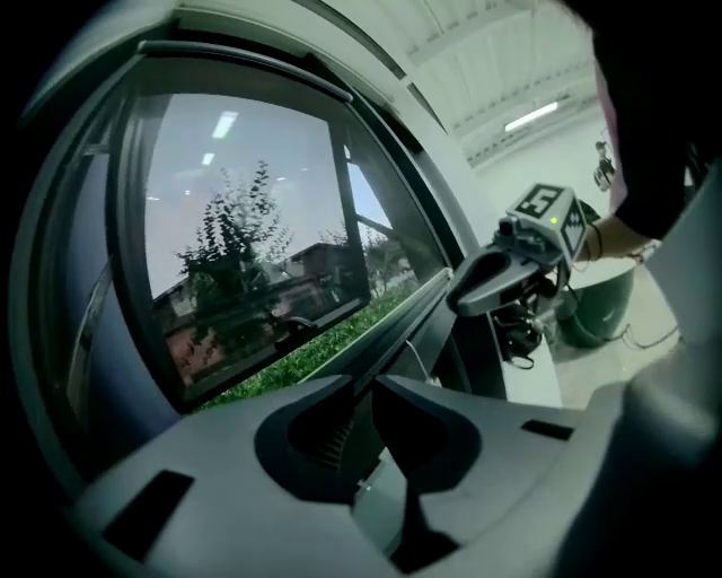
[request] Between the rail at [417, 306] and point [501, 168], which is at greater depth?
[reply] Point [501, 168]
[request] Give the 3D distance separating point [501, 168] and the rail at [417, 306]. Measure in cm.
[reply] 448.5cm
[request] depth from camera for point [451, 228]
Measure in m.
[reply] 0.455m
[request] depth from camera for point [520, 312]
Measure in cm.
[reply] 79.5cm
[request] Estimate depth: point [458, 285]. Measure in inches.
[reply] 7.6in
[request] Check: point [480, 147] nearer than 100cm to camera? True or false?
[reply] False
